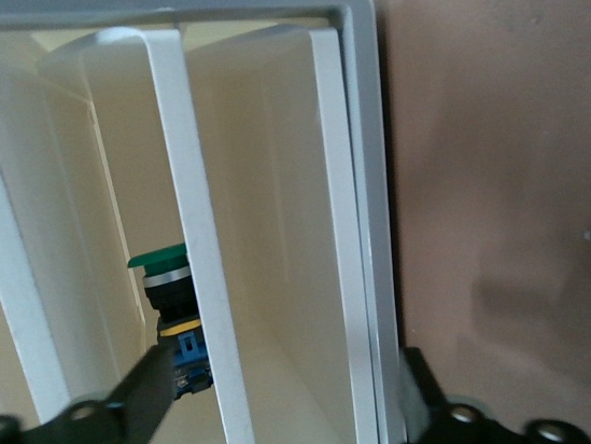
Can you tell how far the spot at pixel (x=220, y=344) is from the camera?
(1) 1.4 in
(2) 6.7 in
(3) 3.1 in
(2) 6.7 in
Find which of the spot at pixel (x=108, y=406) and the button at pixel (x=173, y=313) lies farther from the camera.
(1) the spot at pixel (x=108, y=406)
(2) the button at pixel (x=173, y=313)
(2) the button at pixel (x=173, y=313)
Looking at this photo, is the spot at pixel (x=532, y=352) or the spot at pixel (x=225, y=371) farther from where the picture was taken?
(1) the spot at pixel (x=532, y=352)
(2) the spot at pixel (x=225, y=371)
(2) the spot at pixel (x=225, y=371)
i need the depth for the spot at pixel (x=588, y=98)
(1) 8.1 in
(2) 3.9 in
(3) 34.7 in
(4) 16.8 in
(2) 3.9 in
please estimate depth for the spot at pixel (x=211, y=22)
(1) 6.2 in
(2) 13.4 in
(1) 6.2 in
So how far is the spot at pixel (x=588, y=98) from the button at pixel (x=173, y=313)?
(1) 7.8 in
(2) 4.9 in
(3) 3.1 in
(1) 7.8 in
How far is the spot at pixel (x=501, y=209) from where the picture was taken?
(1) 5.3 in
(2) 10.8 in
(1) 5.3 in
